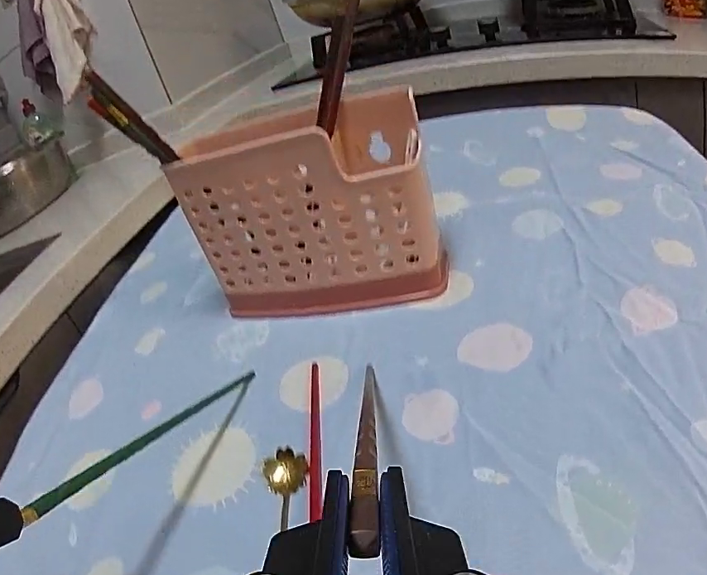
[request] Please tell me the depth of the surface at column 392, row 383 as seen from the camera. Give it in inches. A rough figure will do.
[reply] Close to 13 in.
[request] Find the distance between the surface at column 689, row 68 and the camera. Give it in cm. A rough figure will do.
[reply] Roughly 62 cm from the viewpoint.
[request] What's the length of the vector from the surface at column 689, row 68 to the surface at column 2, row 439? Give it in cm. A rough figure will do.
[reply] About 102 cm apart.
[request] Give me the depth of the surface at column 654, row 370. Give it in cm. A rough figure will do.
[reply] Roughly 26 cm from the viewpoint.
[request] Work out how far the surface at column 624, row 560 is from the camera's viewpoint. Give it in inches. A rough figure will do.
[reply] About 7 in.
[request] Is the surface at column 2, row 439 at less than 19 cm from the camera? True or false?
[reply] false
